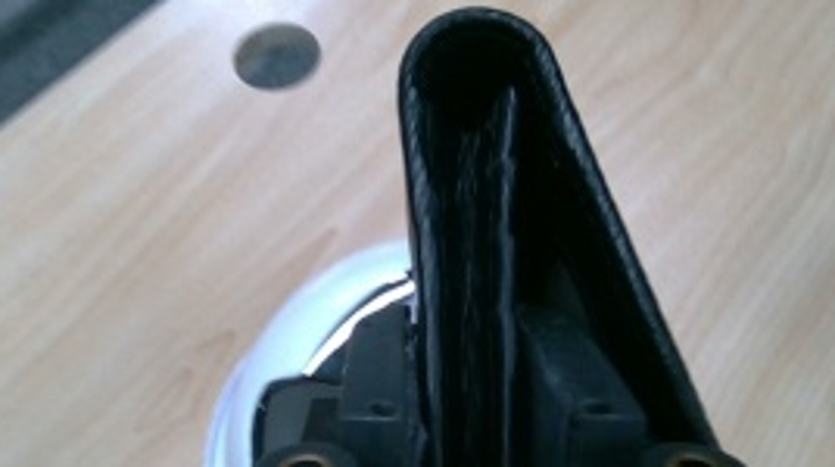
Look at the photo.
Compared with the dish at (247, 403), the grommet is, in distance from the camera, farther.
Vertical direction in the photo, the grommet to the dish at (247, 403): down.
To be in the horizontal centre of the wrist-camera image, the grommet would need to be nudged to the right.
